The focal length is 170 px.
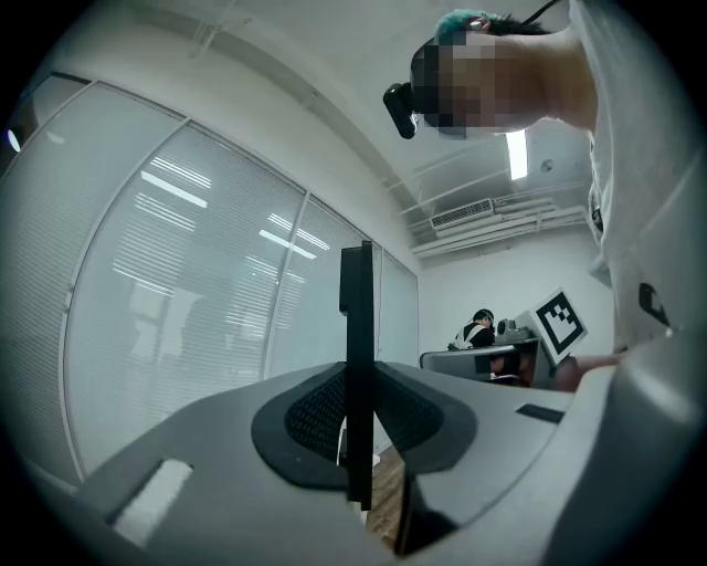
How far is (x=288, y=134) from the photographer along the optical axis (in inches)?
44.37

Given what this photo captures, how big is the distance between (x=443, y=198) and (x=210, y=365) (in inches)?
119.16

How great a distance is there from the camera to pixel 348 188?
162.8cm

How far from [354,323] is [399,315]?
202.4 cm

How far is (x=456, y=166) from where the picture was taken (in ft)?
5.343

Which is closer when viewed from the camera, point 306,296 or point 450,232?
point 306,296

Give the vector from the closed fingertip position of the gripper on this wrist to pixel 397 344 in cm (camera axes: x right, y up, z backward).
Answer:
(48.3, -67.4, -177.0)

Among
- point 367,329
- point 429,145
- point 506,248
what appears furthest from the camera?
point 506,248

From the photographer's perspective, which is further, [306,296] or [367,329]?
[306,296]

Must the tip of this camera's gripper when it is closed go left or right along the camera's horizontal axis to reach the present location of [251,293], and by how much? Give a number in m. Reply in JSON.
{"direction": "left", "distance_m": 0.595}

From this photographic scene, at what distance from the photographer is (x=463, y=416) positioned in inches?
1.84

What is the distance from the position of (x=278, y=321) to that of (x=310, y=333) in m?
0.249

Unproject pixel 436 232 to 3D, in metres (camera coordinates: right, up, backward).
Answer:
(1.160, 0.720, -2.197)

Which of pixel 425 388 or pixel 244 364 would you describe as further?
pixel 244 364

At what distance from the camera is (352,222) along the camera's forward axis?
1.590 m

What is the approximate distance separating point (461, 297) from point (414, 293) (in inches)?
27.99

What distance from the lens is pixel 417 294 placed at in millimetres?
2541

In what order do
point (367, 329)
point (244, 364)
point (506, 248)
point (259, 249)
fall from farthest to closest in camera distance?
point (506, 248) → point (259, 249) → point (244, 364) → point (367, 329)

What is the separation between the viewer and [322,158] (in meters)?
1.390

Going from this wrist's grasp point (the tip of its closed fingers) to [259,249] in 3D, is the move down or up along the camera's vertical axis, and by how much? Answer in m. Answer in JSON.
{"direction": "up", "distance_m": 0.258}

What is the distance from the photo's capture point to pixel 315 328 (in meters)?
1.135

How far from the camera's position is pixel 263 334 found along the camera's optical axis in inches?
34.00

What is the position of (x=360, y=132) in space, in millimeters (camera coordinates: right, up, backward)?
(58, 1766, -1559)

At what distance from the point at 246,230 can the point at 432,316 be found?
2513 millimetres

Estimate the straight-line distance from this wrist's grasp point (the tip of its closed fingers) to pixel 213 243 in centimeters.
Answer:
101.4

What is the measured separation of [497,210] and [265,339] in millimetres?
2890

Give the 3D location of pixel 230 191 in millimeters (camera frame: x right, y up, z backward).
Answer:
(-762, 556, -801)
